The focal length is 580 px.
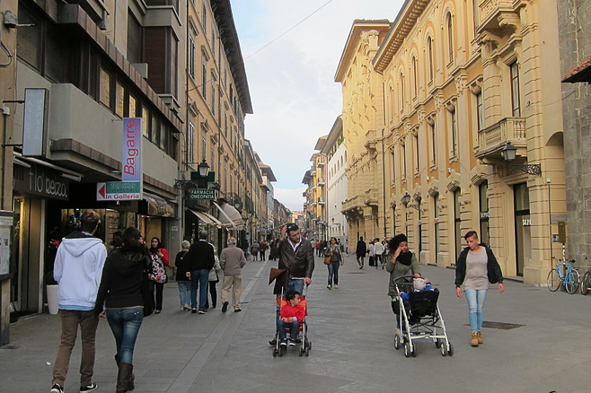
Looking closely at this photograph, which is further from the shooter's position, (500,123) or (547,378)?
(500,123)

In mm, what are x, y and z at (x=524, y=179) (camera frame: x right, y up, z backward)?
(8087, 589, -20485)

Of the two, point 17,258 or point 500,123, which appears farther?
point 500,123

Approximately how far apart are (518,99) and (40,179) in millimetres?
17024

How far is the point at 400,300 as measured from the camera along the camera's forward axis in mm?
8279

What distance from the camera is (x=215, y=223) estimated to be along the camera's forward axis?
95.8 feet

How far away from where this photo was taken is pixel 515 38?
2038cm

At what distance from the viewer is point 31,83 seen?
10.2 meters

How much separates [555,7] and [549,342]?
12804 millimetres

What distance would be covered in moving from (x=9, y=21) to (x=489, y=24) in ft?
57.2

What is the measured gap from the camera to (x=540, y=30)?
19007mm

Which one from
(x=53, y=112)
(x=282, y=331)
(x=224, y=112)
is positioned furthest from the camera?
(x=224, y=112)

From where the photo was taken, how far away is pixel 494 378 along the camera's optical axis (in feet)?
21.9

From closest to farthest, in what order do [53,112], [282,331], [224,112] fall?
[282,331]
[53,112]
[224,112]

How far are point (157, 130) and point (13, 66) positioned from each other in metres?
11.3

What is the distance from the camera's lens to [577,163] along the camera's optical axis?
15811 millimetres

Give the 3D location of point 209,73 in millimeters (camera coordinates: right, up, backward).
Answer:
(-4680, 6740, -31579)

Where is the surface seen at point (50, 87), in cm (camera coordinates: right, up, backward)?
(-454, 202, -1075)

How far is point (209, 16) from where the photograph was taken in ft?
105

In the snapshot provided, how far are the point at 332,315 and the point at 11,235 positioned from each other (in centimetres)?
655

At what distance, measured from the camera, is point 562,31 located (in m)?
16.4

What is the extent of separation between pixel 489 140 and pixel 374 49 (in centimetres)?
3148

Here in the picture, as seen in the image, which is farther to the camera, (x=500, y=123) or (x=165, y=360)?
(x=500, y=123)
